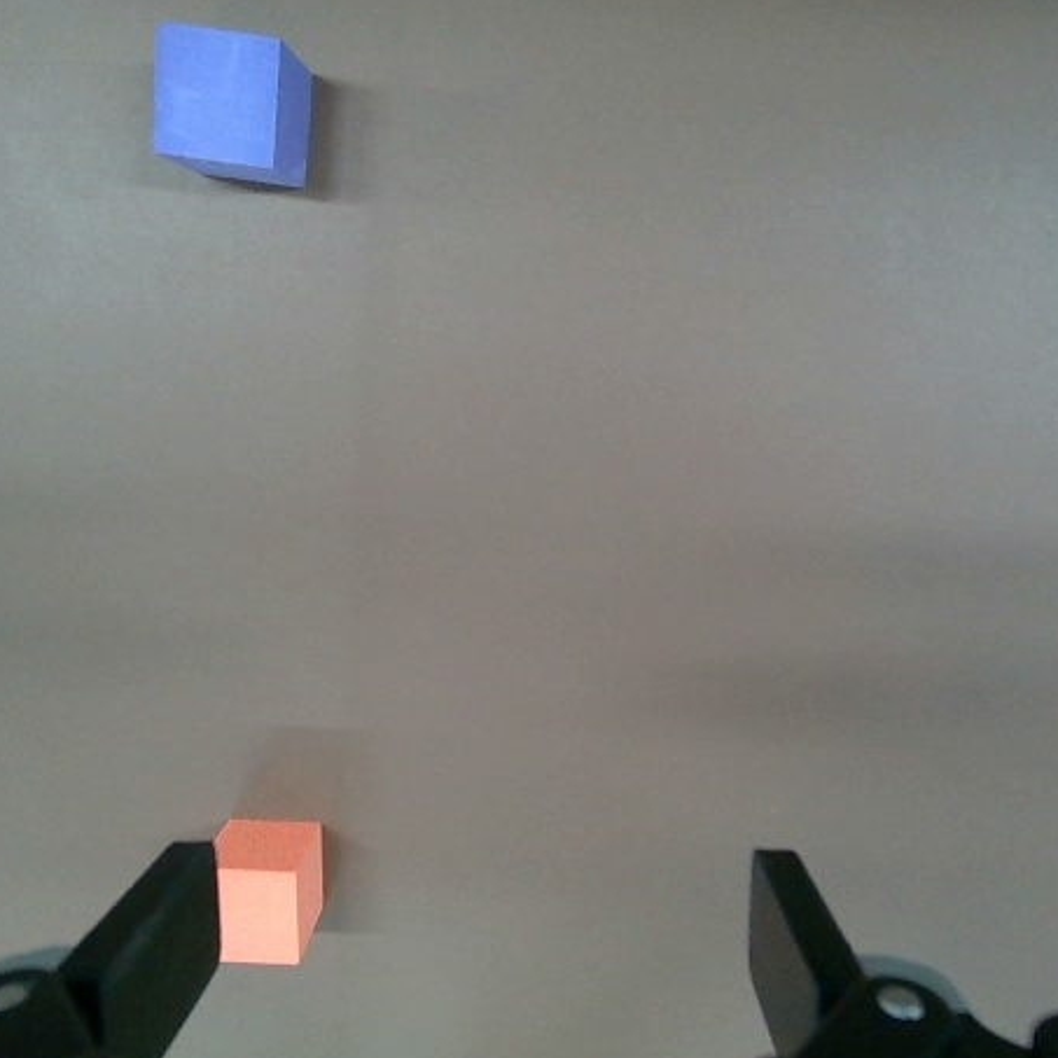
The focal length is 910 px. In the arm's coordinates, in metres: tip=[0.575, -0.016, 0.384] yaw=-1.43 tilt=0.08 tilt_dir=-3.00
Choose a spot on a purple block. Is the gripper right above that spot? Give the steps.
Purple block: pixel (232, 103)
Spot straight below the gripper: (527, 512)
Gap right in the image ≈ -0.141 m
Gap up in the image ≈ 0.214 m
Image right, in the arm's axes = (cos(yaw), sin(yaw)) = (cos(-1.43), sin(-1.43)) = (0.140, -0.990)
Image up, in the arm's axes = (-sin(yaw), cos(yaw)) = (0.990, 0.140)
Move = gap right × image right + gap up × image up = -0.141 × (0.140, -0.990) + 0.214 × (0.990, 0.140) = (0.192, 0.170) m
Target = tip + move = (0.575, -0.016) + (0.192, 0.170) = (0.767, 0.154) m
Length of the move = √(0.192² + 0.170²) = 0.256 m
Lined up (within 0.02 m)? 0.256 ≥ 0.02, so no
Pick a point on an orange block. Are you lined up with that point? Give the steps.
Orange block: pixel (269, 893)
Spot straight below the gripper: (527, 512)
Gap right in the image ≈ -0.155 m
Gap up in the image ≈ -0.220 m
Image right, in the arm's axes = (cos(yaw), sin(yaw)) = (cos(-1.43), sin(-1.43)) = (0.140, -0.990)
Image up, in the arm's axes = (-sin(yaw), cos(yaw)) = (0.990, 0.140)
Move = gap right × image right + gap up × image up = -0.155 × (0.140, -0.990) + (-0.220) × (0.990, 0.140) = (-0.239, 0.123) m
Target = tip + move = (0.575, -0.016) + (-0.239, 0.123) = (0.336, 0.107) m
Length of the move = √((-0.239)² + 0.123²) = 0.269 m
Lined up (within 0.02 m)? 0.269 ≥ 0.02, so no
